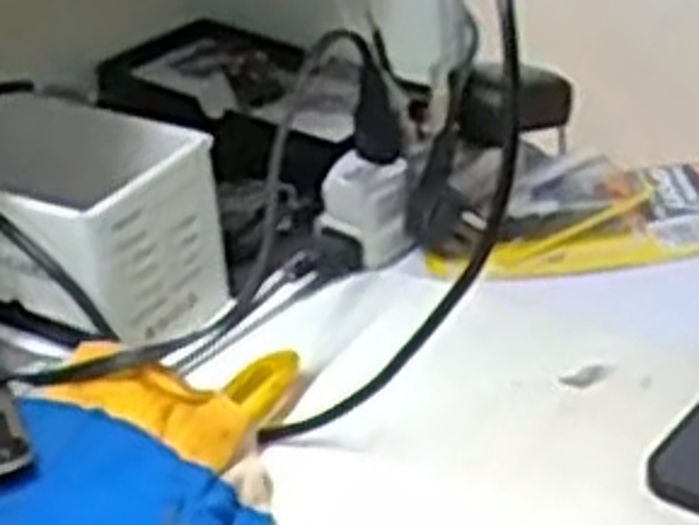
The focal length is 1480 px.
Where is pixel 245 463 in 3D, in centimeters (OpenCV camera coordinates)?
(-4.5, 8.8, 64.6)

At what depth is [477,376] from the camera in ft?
2.272

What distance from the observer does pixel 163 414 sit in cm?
65.5

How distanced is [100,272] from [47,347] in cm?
6.0

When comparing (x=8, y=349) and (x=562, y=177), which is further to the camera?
(x=562, y=177)

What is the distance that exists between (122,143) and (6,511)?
239mm

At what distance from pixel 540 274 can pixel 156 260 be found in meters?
0.203

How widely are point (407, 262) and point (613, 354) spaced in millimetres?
141

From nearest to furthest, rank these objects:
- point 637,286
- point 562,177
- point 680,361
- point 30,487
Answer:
point 30,487
point 680,361
point 637,286
point 562,177

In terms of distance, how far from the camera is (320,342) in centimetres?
79.6

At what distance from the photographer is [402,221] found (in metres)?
0.809

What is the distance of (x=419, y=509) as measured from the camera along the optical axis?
617 mm

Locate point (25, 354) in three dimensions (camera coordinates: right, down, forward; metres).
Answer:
(-0.159, 0.045, 0.734)

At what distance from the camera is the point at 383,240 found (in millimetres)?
809

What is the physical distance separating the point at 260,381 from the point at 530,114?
344 mm

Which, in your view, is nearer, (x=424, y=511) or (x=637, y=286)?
(x=424, y=511)

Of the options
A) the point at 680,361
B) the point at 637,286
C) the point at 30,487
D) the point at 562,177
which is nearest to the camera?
the point at 30,487

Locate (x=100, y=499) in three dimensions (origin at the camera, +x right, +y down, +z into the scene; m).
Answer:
(-0.102, 0.097, 0.607)

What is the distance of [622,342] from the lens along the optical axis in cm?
71.8

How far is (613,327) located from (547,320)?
33 mm

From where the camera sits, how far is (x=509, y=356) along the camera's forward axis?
0.708 metres

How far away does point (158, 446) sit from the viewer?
25.00 inches

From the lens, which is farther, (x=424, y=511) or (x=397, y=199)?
(x=397, y=199)
